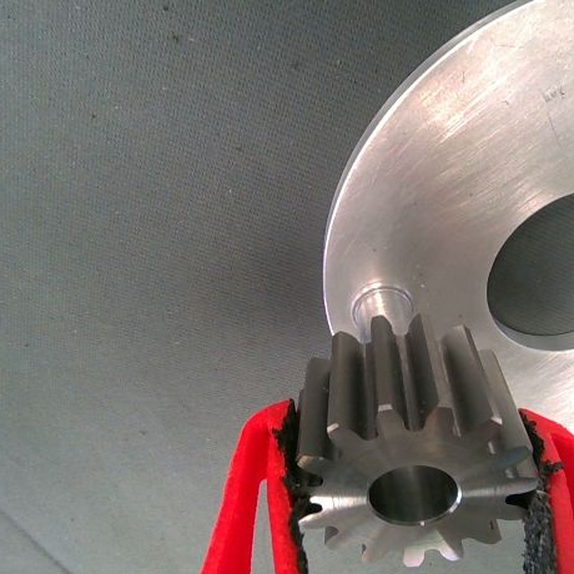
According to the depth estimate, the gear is 0.08m from the camera.
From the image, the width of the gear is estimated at 0.04m.
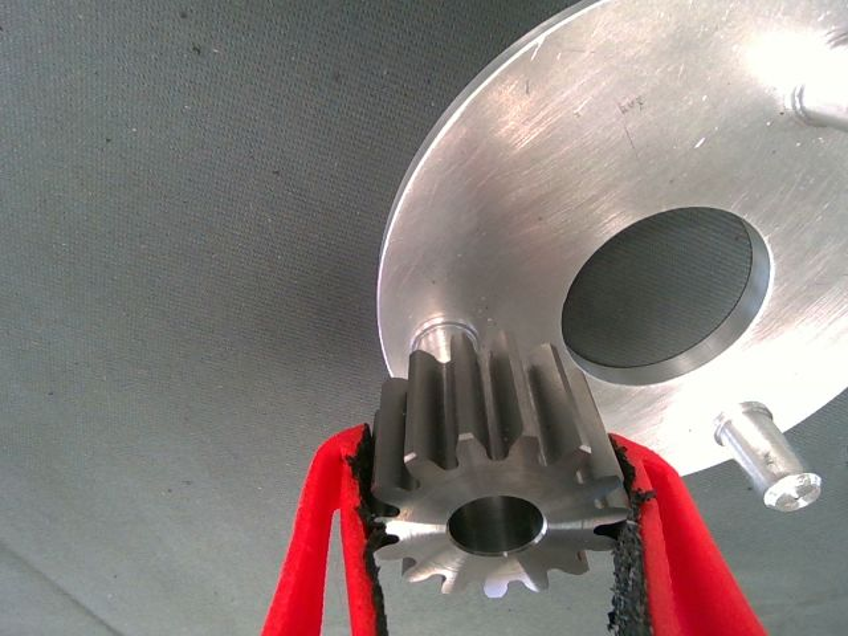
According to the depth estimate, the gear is 0.08m from the camera.
